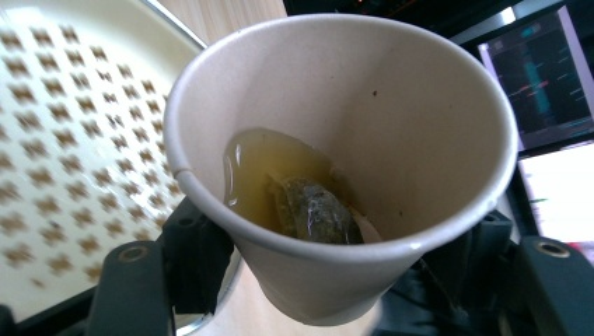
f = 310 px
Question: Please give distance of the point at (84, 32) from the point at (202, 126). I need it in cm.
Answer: Looks like 11.3 cm.

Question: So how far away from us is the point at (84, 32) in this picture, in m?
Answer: That's 0.141 m.

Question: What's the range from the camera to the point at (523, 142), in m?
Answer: Maybe 1.590 m.

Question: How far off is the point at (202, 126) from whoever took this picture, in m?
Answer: About 0.076 m.

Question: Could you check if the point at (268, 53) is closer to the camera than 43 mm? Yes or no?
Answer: no

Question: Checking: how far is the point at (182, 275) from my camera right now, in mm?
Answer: That's 71 mm.

